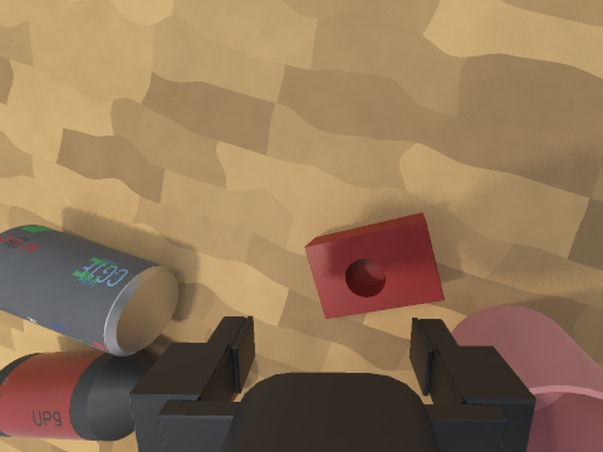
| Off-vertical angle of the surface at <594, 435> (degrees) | 0 |
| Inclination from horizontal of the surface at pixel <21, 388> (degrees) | 43 |
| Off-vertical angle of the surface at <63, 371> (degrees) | 25 |
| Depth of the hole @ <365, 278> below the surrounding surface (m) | 0.021 |
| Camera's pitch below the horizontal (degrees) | 69 |
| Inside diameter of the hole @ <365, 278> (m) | 0.025 |
